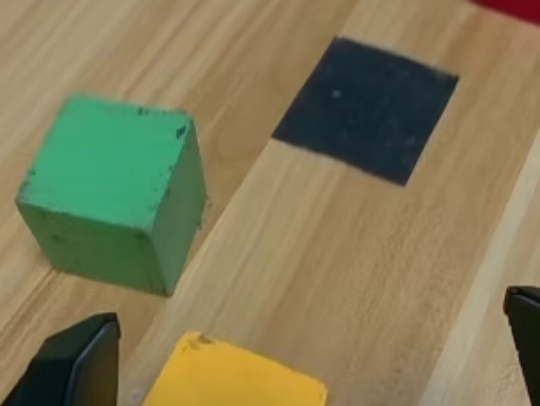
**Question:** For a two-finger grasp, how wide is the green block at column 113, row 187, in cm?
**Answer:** That'd be about 5.4 cm.

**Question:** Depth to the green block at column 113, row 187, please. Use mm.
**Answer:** It's 189 mm away.

